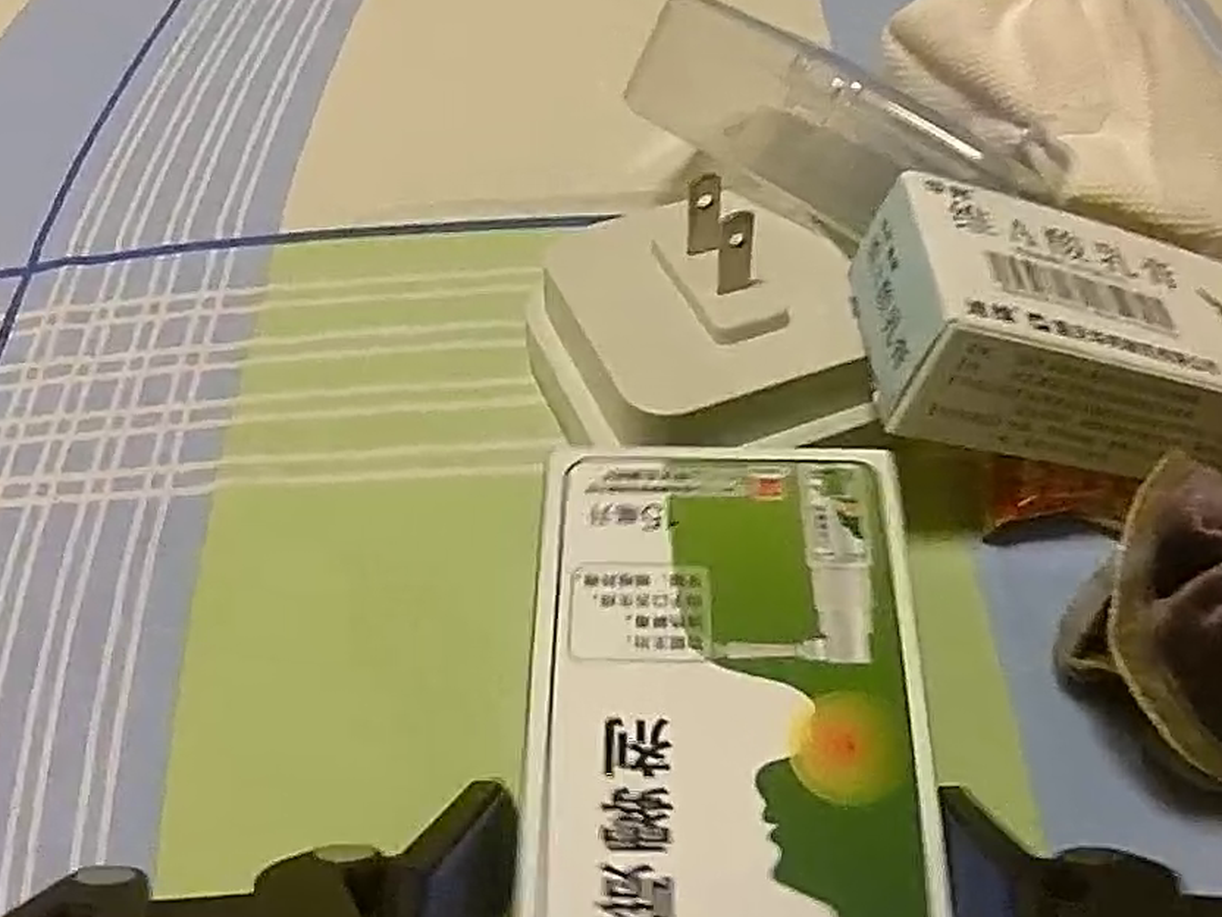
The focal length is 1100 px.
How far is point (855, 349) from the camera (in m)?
0.20
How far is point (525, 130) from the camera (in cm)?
27.2
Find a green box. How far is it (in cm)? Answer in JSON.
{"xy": [732, 767], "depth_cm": 13.8}
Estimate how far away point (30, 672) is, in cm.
18.0
